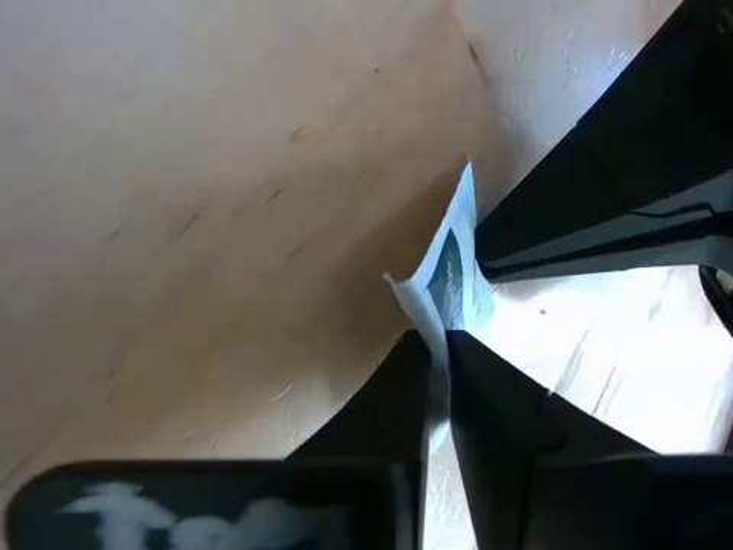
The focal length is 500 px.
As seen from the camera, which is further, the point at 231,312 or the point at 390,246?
the point at 390,246

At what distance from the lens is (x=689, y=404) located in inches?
12.35

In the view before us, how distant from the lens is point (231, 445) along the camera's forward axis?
81 millimetres

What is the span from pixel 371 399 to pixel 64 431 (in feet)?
0.13

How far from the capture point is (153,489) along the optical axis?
36 mm

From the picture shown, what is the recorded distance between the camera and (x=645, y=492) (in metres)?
0.04

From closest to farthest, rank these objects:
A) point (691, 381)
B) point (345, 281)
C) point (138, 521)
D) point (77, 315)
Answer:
point (138, 521)
point (77, 315)
point (345, 281)
point (691, 381)

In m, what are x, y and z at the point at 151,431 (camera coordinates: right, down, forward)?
(-0.030, 0.022, 0.071)

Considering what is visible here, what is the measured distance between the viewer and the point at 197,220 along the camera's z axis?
0.07 metres

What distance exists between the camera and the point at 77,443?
6.5cm

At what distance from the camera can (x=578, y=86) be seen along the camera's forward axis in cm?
13.4

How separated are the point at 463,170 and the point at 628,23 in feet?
0.30

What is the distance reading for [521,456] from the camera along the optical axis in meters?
0.06

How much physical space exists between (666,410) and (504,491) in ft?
0.86

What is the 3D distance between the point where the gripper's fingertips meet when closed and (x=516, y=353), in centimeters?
4.1

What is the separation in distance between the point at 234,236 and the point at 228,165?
1.0 centimetres

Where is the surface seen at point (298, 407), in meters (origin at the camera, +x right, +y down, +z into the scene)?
(-0.012, 0.023, 0.089)

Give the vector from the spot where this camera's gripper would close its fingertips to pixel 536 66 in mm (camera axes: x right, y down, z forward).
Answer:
(23, -69, 10)

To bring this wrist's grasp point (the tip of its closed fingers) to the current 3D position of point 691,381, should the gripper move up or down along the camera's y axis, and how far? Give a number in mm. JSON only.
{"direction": "down", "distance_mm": 50}

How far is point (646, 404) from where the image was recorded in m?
0.24

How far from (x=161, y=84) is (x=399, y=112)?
0.04 m

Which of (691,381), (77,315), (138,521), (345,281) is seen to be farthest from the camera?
(691,381)

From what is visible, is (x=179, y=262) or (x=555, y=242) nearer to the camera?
(x=179, y=262)

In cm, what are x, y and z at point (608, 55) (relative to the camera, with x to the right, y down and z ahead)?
(7.2, -6.6, 14.3)

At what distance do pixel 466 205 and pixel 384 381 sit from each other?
0.05 metres

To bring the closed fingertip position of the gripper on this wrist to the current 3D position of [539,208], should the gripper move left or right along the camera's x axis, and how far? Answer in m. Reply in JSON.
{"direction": "right", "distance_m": 0.019}

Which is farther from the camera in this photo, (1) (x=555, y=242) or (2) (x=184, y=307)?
(1) (x=555, y=242)
